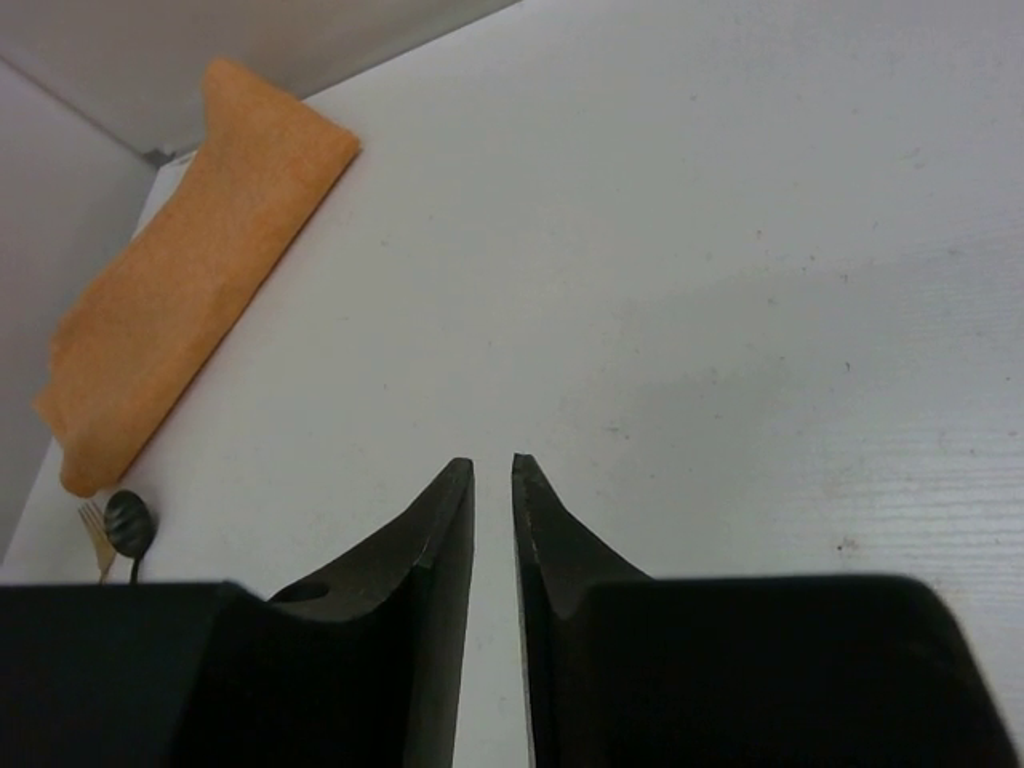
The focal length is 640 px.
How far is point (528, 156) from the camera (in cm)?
42.5
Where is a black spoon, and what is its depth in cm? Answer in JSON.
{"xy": [130, 524], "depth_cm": 48.0}
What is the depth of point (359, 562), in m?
0.09
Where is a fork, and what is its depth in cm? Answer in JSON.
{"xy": [90, 512], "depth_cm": 52.4}
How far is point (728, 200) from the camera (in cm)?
33.7
